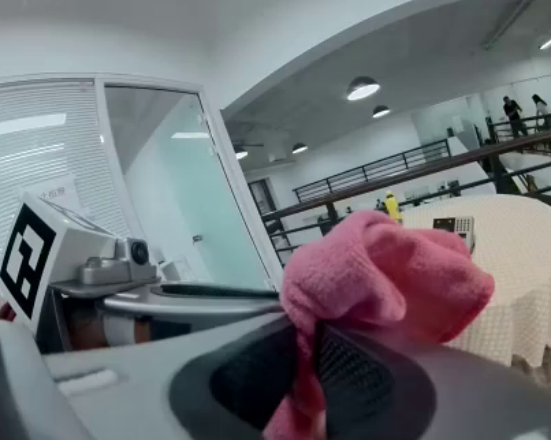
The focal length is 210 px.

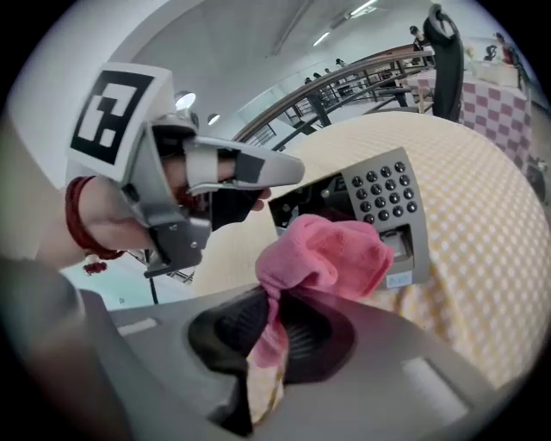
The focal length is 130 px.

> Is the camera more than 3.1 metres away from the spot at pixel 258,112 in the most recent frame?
Yes
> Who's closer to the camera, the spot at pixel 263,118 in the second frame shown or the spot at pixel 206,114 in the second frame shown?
The spot at pixel 263,118 in the second frame shown
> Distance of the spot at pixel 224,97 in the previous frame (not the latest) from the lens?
Approximately 1.89 metres
